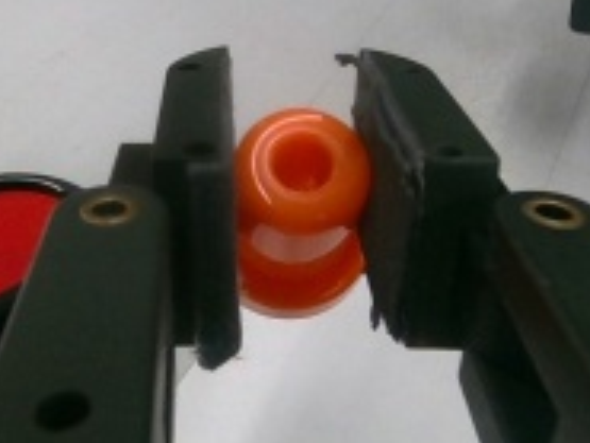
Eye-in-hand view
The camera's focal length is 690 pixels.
**Which sits further from the lens, the spot at pixel <243, 384> or the spot at pixel <20, 68>?
(A) the spot at pixel <243, 384>
(B) the spot at pixel <20, 68>**
B

**Depth ordering question: the spot at pixel <397, 313> in front of the spot at pixel <301, 58> relative to the camera?
(A) No
(B) Yes**
B

**Depth estimate for the spot at pixel <451, 132>, please.
(A) 0.06 metres
(B) 0.09 metres**
B

**The spot at pixel <106, 320> — depth?
(A) 0.01 metres
(B) 0.13 metres
(C) 0.06 metres
(D) 0.03 metres**
C

**What is the depth value of the spot at pixel <314, 14>?
(A) 0.21 metres
(B) 0.30 metres
(C) 0.43 metres**
B

